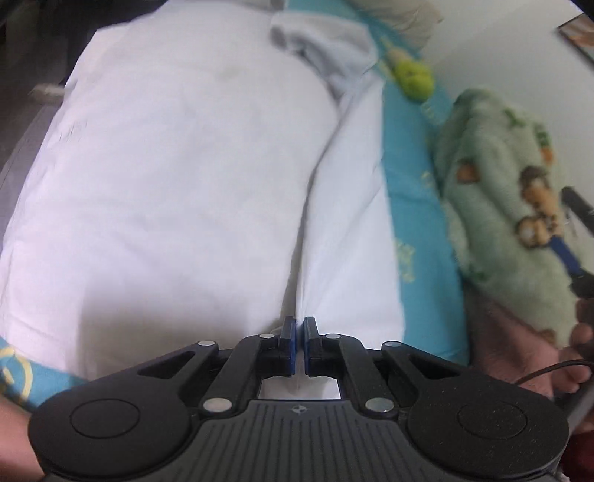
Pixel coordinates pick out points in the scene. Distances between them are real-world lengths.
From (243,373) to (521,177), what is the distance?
0.428m

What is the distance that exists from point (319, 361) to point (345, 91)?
0.305 metres

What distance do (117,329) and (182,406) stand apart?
0.084m

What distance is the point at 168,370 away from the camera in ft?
0.256

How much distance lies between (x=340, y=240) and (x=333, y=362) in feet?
0.352

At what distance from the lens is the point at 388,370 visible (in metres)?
0.086

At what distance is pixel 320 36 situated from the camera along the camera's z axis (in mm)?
300

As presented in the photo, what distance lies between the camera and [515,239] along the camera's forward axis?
301mm

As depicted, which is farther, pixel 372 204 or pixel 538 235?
pixel 538 235

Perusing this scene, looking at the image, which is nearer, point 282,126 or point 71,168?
point 71,168

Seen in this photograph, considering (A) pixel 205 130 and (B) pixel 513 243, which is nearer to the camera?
(A) pixel 205 130

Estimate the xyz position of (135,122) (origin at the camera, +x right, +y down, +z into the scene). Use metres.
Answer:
(-0.106, -0.087, 0.138)

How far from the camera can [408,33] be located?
0.729 meters

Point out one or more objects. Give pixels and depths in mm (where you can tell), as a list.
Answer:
- turquoise bed sheet [420, 208]
- white garment [178, 178]: 149 mm

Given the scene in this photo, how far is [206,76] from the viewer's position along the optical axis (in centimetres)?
17.9

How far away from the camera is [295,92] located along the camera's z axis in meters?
0.233

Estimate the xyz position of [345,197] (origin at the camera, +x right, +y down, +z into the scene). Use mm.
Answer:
(34, -46, 206)

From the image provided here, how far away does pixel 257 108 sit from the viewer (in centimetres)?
19.8
